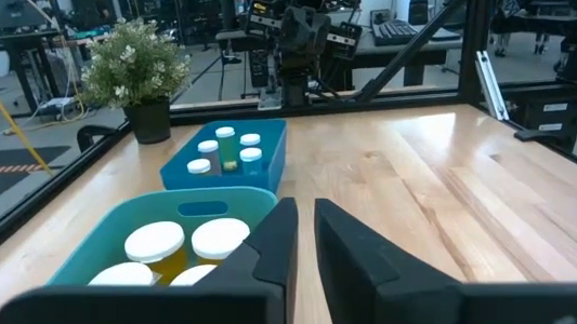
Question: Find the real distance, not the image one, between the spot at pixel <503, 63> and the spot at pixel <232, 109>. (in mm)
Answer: Estimated: 4166 millimeters.

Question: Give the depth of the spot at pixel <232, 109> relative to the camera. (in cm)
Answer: It's 77.4 centimeters away.

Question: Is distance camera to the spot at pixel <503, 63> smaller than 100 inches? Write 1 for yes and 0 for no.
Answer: 0

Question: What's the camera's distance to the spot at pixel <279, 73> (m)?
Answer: 0.722 meters, roughly.

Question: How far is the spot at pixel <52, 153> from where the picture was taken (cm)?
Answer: I'd estimate 292.5 centimeters.

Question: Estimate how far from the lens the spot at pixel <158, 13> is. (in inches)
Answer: Roughly 166.8 inches from the viewpoint.

